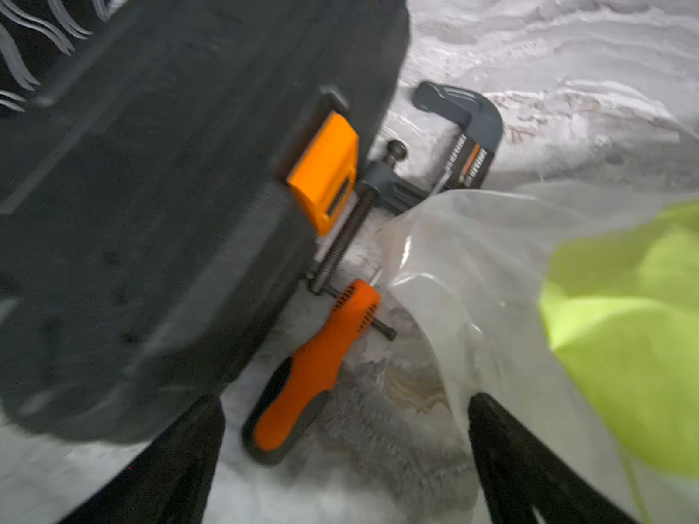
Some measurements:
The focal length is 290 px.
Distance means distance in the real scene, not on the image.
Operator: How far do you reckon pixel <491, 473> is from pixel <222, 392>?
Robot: Roughly 10.9 cm
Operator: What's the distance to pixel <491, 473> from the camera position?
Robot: Roughly 8.8 cm
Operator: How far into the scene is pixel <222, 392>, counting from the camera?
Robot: Roughly 13.5 cm
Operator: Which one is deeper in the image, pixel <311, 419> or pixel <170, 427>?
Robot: Pixel <311, 419>
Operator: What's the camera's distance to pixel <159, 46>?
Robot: Roughly 13.4 cm
